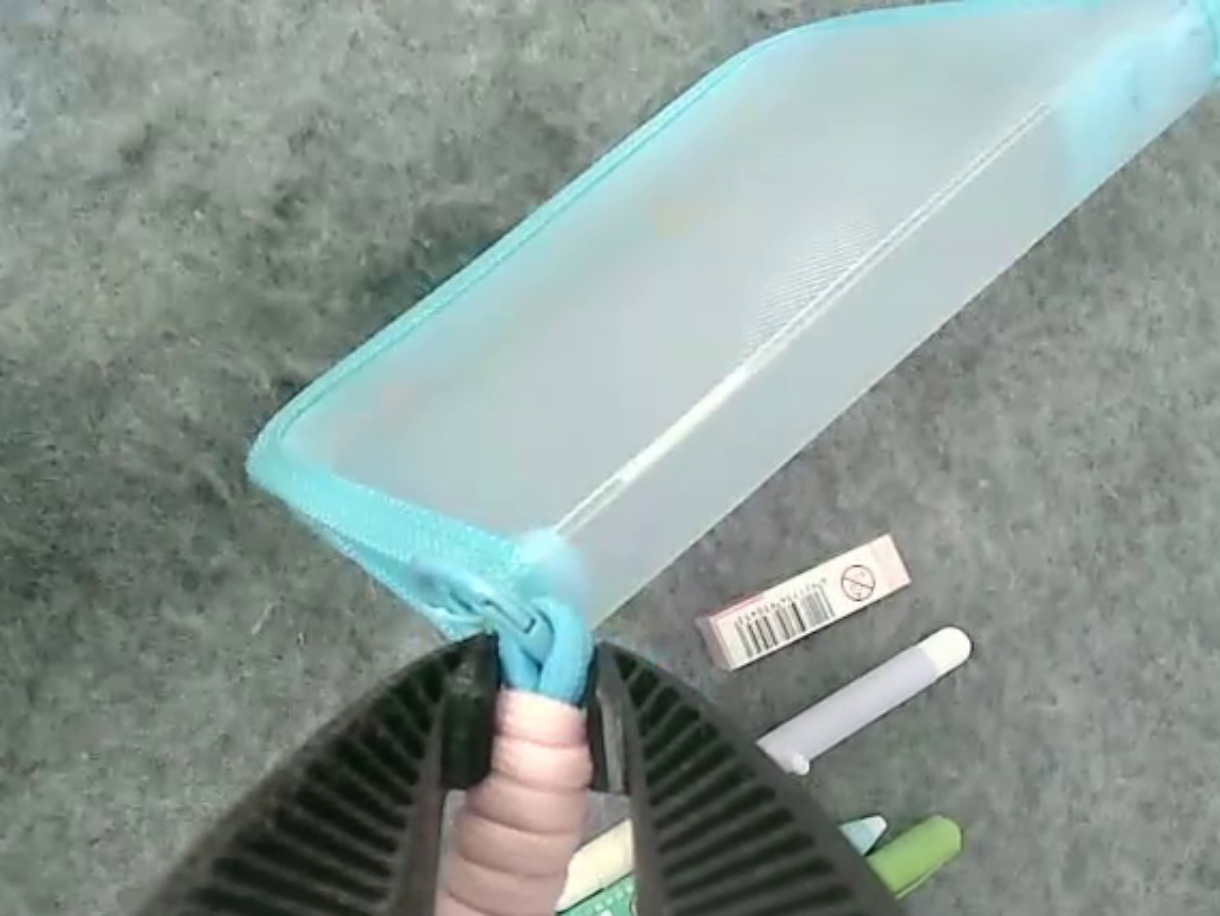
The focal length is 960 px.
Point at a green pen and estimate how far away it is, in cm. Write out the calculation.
Pixel: (912, 852)
Opposite edges: (905, 832), (933, 874)
Span in the image = √((933 - 905)² + (874 - 832)²) = 50 px
True span ≈ 1.4 cm
Depth = focal length × true span / span in the image = 960 × 1.4 / 50 = 26.9 cm
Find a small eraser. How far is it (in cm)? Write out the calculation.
Pixel: (805, 604)
Opposite edges: (708, 649), (902, 559)
Span in the image = √((902 - 708)² + (649 - 559)²) = 214 px
True span ≈ 6.1 cm
Depth = focal length × true span / span in the image = 960 × 6.1 / 214 = 27.4 cm
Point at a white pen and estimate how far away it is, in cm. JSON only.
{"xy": [865, 700], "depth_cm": 27.4}
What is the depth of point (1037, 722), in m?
0.30
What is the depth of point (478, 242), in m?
0.27
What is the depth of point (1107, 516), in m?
0.31
